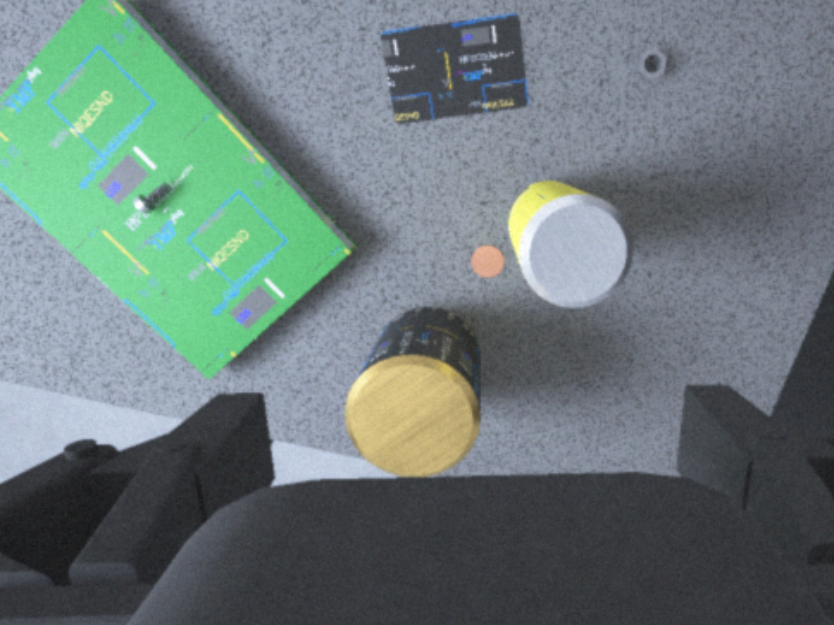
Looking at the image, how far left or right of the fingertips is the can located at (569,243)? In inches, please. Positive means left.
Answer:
-1.7
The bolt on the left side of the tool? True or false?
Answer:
True.
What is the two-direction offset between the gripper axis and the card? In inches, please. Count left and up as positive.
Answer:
(0.4, 4.1)
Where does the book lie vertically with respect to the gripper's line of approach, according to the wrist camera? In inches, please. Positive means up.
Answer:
2.5
